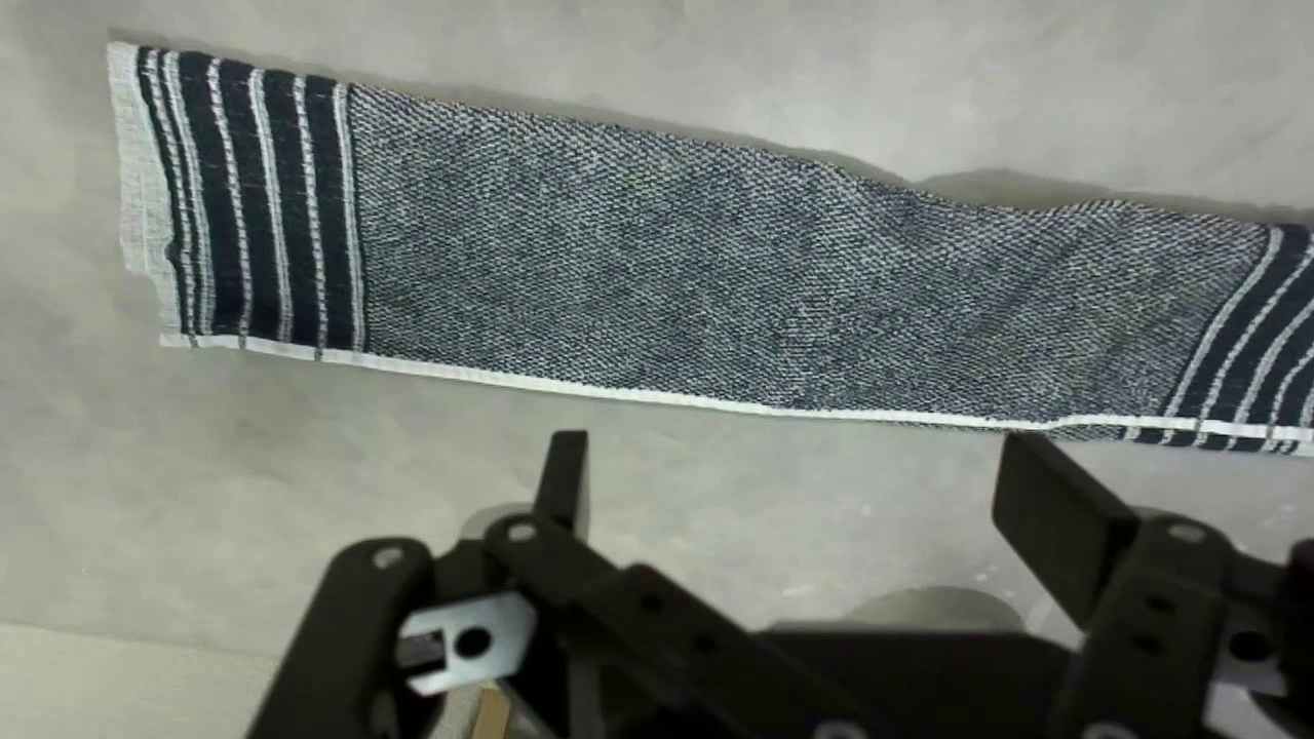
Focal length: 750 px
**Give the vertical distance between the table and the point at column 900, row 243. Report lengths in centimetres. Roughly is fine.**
Its height is 2 cm.

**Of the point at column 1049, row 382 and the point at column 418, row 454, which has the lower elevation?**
The point at column 418, row 454 is lower.

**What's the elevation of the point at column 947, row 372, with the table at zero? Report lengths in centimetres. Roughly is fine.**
Its height is 2 cm.

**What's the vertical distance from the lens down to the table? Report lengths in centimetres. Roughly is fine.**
The camera is at 38 cm.

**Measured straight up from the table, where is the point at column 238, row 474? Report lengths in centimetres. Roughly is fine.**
It's 0 cm up.

